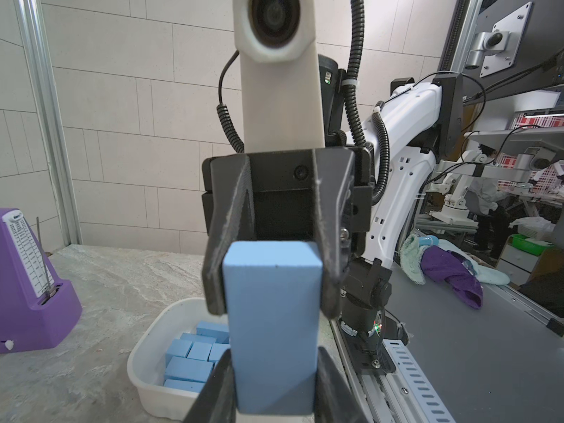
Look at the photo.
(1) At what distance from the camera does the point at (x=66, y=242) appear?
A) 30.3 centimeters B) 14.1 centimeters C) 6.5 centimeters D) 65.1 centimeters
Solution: D
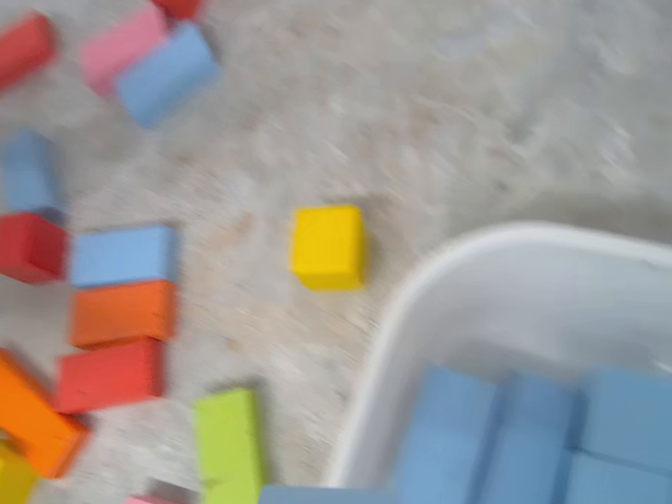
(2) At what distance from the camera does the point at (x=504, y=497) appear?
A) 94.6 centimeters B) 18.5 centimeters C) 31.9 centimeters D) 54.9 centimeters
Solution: B
